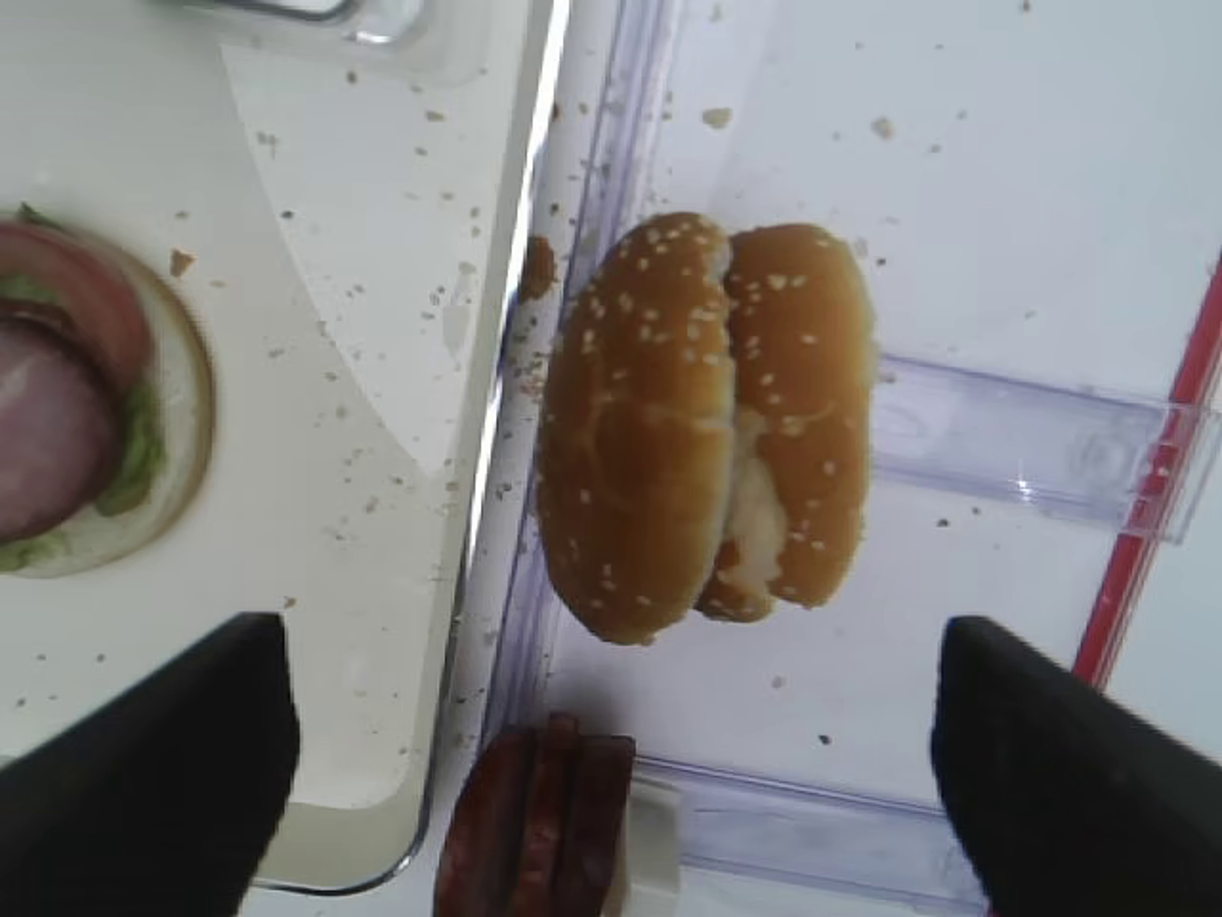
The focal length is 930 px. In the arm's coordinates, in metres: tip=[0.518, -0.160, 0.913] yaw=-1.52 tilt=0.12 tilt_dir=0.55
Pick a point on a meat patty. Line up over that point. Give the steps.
Meat patty: pixel (62, 428)
Spot straight below the gripper: (628, 545)
Gap right in the picture ≈ -0.135 m
Gap up in the picture ≈ 0.004 m
Picture right, in the arm's axes = (cos(yaw), sin(yaw)) = (cos(-1.52), sin(-1.52)) = (0.051, -0.999)
Picture up, in the arm's axes = (-sin(yaw), cos(yaw)) = (0.999, 0.051)
Move = gap right * picture right + gap up * picture up = -0.135 * (0.051, -0.999) + 0.004 * (0.999, 0.051) = (-0.003, 0.135) m
Goal = tip + move = (0.518, -0.160) + (-0.003, 0.135) = (0.515, -0.025) m
Distance to move = sqrt((-0.003)^2 + 0.135^2) = 0.135 m
Already lined up (within 0.02 m)? 0.135 >= 0.02, so no
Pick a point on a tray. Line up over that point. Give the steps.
Tray: pixel (898, 125)
Spot straight below the gripper: (628, 545)
Gap right in the picture ≈ 0.064 m
Gap up in the picture ≈ 0.075 m
Picture right, in the arm's axes = (cos(yaw), sin(yaw)) = (cos(-1.52), sin(-1.52)) = (0.051, -0.999)
Picture up, in the arm's axes = (-sin(yaw), cos(yaw)) = (0.999, 0.051)
Move = gap right * picture right + gap up * picture up = 0.064 * (0.051, -0.999) + 0.075 * (0.999, 0.051) = (0.078, -0.060) m
Goal = tip + move = (0.518, -0.160) + (0.078, -0.060) = (0.596, -0.220) m
Distance to move = sqrt(0.078^2 + (-0.060)^2) = 0.098 m
Already lined up (within 0.02 m)? 0.098 >= 0.02, so no
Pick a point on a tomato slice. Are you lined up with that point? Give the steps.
Tomato slice: pixel (100, 300)
Spot straight below the gripper: (628, 545)
Gap right in the picture ≈ -0.129 m
Gap up in the picture ≈ 0.032 m
Picture right, in the arm's axes = (cos(yaw), sin(yaw)) = (cos(-1.52), sin(-1.52)) = (0.051, -0.999)
Picture up, in the arm's axes = (-sin(yaw), cos(yaw)) = (0.999, 0.051)
Move = gap right * picture right + gap up * picture up = -0.129 * (0.051, -0.999) + 0.032 * (0.999, 0.051) = (0.025, 0.131) m
Goal = tip + move = (0.518, -0.160) + (0.025, 0.131) = (0.543, -0.029) m
Distance to move = sqrt(0.025^2 + 0.131^2) = 0.133 m
Lined up (within 0.02 m)? 0.133 >= 0.02, so no
